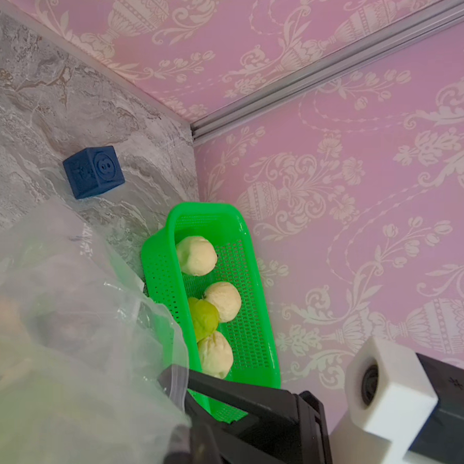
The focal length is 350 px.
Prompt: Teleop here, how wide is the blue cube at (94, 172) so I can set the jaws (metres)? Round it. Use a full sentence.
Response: A gripper closing on the blue cube at (94, 172) needs an opening of about 0.07 m.

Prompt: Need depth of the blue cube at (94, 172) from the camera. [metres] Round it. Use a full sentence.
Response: The depth at the blue cube at (94, 172) is 0.47 m.

